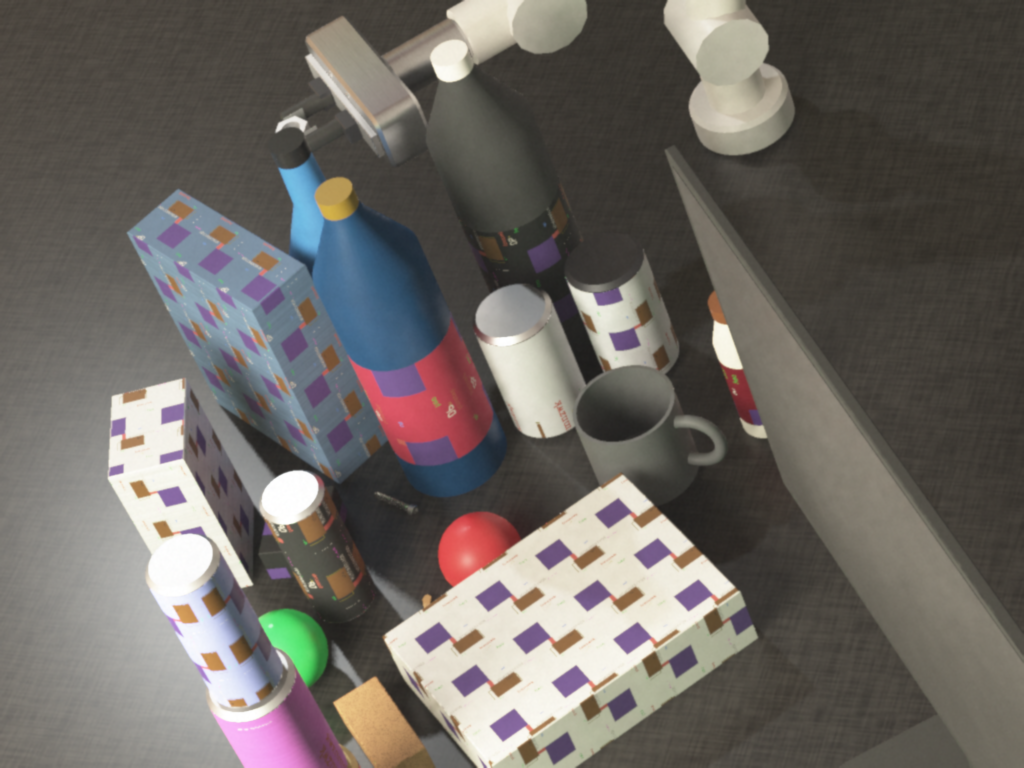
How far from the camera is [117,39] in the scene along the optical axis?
10.512ft

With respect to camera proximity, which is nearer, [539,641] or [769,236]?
[539,641]

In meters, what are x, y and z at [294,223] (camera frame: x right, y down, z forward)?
(-0.173, -0.127, 2.601)

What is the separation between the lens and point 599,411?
8.569 feet

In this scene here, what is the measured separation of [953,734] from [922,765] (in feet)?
0.434

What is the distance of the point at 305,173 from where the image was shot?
2.557 m

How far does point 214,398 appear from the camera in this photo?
2823 mm

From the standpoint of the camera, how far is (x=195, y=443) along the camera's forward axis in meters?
2.595

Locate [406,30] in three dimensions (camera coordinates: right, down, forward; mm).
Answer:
(-99, -332, 3083)

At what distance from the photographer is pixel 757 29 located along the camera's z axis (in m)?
2.752

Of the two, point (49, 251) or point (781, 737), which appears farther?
point (49, 251)

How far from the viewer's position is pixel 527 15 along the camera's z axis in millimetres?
2694

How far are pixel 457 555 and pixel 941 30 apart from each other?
691mm

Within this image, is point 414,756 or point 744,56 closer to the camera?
point 414,756

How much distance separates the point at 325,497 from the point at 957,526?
1.588ft

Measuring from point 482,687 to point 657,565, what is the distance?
0.531 ft

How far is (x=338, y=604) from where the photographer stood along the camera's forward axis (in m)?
2.585
